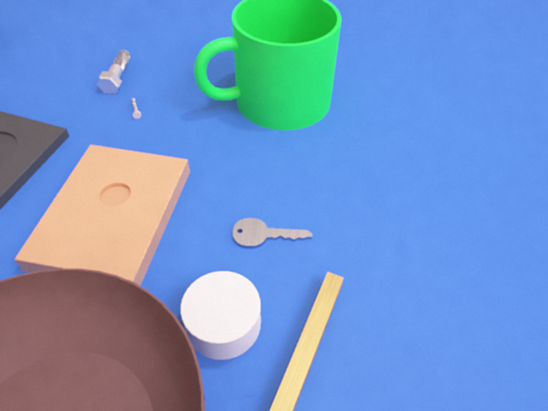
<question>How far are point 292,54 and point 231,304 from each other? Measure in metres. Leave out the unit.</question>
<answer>0.193</answer>
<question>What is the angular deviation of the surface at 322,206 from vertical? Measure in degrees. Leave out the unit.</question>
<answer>90</answer>
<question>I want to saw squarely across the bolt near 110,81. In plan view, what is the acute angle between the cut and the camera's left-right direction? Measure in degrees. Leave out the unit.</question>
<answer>5</answer>
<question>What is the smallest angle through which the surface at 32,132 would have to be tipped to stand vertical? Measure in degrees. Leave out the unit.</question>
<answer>90</answer>
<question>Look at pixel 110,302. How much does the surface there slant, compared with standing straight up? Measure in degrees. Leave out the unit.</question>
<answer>30</answer>
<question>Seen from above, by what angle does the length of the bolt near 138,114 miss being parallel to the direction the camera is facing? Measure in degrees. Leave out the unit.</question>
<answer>20</answer>
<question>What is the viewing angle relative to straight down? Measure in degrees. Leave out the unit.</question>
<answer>40</answer>
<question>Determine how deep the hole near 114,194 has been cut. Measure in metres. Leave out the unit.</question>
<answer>0.004</answer>
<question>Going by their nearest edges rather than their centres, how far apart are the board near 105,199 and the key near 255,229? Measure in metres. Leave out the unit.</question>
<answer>0.049</answer>
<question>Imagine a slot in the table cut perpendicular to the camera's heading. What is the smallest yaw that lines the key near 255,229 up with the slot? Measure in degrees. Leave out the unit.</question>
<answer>3</answer>
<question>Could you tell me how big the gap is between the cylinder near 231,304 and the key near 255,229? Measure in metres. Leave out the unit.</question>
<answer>0.035</answer>
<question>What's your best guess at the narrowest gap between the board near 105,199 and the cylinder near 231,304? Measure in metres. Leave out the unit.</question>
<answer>0.039</answer>
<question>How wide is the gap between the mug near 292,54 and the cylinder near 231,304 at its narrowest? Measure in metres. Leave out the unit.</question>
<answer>0.163</answer>
